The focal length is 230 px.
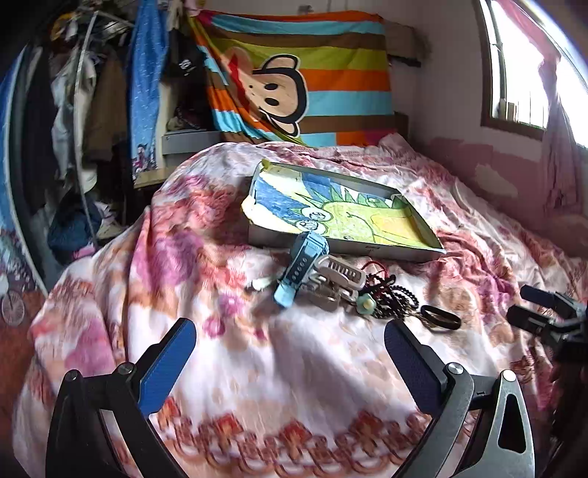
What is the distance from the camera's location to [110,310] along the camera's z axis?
16.0 centimetres

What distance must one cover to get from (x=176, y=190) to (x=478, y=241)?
2.331 feet

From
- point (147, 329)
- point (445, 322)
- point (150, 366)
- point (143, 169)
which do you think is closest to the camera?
point (150, 366)

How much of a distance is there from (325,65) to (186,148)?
1.182m

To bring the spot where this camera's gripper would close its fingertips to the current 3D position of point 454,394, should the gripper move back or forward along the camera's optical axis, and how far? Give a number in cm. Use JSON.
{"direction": "back", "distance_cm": 8.3}

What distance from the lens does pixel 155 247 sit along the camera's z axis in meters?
0.272

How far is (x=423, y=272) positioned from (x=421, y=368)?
330 millimetres

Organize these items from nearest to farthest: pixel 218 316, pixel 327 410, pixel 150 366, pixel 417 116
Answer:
1. pixel 150 366
2. pixel 327 410
3. pixel 218 316
4. pixel 417 116

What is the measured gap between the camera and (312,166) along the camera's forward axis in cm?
69.6

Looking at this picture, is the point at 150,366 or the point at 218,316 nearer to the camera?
the point at 150,366

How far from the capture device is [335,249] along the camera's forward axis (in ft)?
1.063

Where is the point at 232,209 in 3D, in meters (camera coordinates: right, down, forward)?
(-0.106, -0.086, 0.398)

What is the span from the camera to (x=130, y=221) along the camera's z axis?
98.7 centimetres

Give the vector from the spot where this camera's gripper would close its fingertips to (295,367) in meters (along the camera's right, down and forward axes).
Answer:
(0.004, 0.055, 0.037)

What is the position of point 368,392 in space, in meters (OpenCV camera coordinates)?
(0.055, 0.095, 0.132)

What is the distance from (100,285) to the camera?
0.675ft

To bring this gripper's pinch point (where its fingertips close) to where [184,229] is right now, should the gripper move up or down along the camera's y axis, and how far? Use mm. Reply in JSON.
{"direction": "up", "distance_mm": 73}

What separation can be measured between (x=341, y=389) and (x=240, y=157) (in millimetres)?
595

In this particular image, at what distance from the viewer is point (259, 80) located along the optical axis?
4.061 feet

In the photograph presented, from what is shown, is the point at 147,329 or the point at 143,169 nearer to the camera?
the point at 147,329

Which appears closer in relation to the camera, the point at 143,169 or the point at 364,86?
the point at 143,169

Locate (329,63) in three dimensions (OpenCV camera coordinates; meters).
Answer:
(0.297, -1.448, 1.223)

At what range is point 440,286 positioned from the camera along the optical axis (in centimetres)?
29.3

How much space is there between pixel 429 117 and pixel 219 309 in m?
2.061

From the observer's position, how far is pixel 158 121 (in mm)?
1038

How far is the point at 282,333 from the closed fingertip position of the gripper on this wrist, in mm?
74

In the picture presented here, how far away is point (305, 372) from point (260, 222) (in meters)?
0.218
